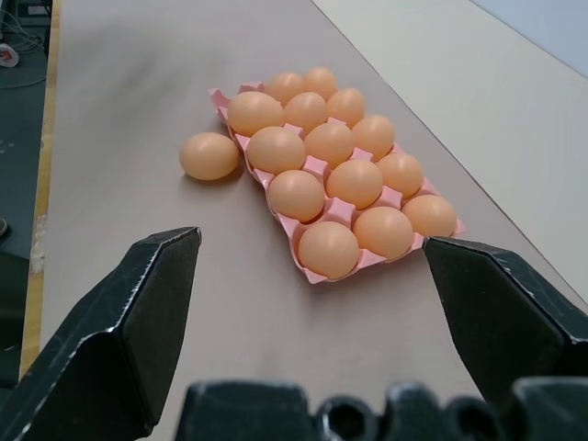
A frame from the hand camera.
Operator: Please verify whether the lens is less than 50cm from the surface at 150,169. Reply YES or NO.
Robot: YES.
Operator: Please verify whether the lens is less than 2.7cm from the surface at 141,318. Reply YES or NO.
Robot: NO.
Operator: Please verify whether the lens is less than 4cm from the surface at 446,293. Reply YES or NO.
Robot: NO.
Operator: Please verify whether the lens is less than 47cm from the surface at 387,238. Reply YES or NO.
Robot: YES.
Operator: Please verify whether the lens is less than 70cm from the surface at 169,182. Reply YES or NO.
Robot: YES.
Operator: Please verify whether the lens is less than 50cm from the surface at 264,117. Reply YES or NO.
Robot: YES.
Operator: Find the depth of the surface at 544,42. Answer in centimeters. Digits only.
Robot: 58
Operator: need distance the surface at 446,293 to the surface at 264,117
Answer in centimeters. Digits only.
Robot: 25
